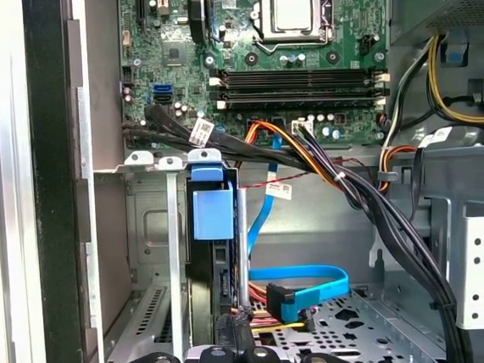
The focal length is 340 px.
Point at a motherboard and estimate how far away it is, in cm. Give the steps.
Location: (230, 58)
Endpoints: (121, 68), (385, 68)
Size in pixels = 385 - 121 = 264 px
True size ≈ 24.0 cm
Depth = focal length · true size / size in pixels = 340 · 24.0 / 264 = 30.9 cm
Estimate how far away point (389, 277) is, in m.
0.318
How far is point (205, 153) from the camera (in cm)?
17.5
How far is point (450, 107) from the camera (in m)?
0.319
